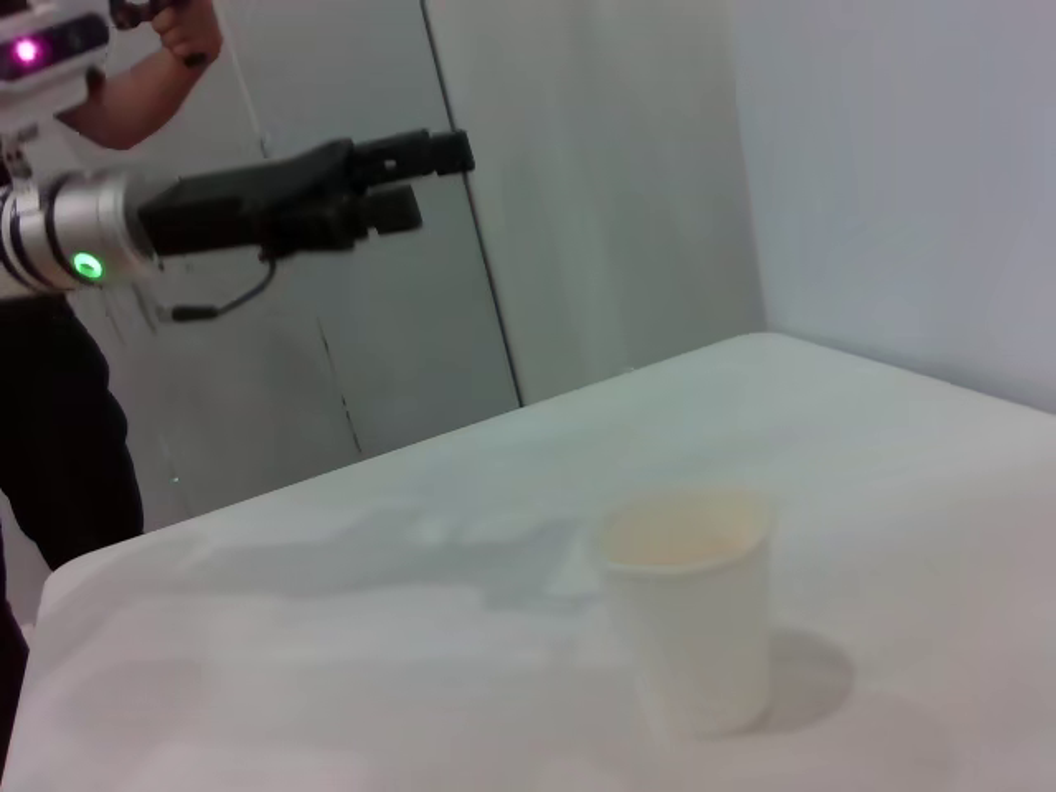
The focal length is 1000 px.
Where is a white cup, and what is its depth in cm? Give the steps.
Position in the image: (710, 642)
Opposite edges: (687, 492), (687, 738)
Size in the image = 738 − 492 = 246 px
Physical size ≈ 10.2 cm
Distance = focal length × physical size / size in the image = 1000 × 10.2 / 246 = 41.5 cm
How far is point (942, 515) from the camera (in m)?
0.543
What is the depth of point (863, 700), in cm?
41.7
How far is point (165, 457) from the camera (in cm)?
184.6
